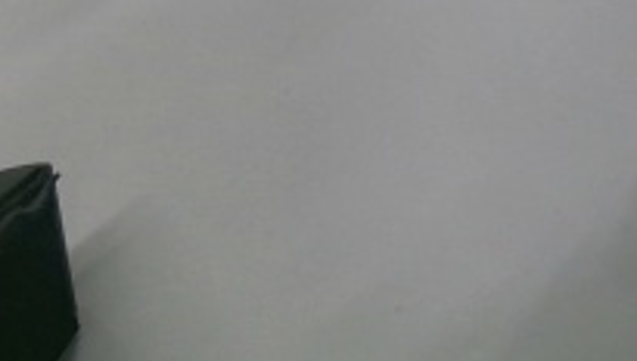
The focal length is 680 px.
the point at column 135, row 206 depth estimate - 0.11 m
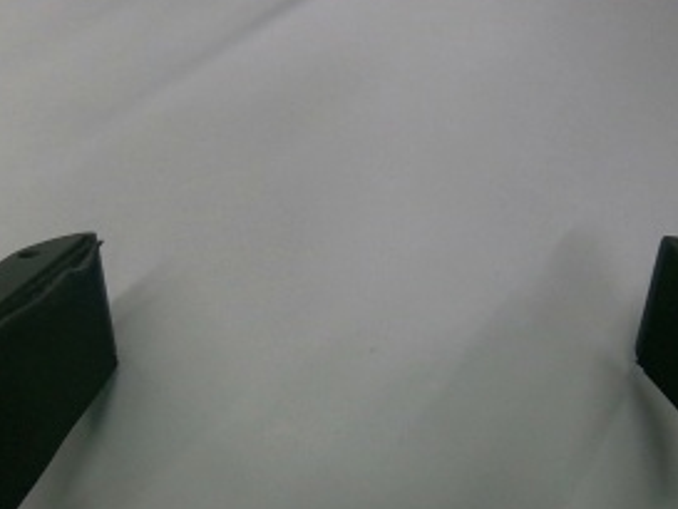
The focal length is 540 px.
the point at column 294, row 306 depth estimate - 0.10 m
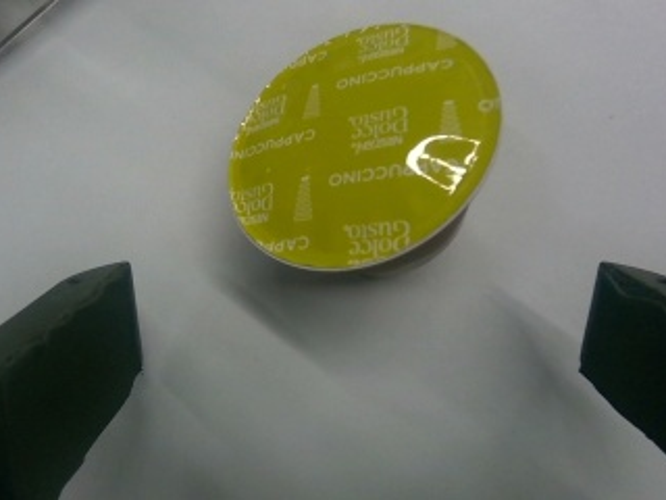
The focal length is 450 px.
the point at column 450, row 130 depth estimate - 0.08 m
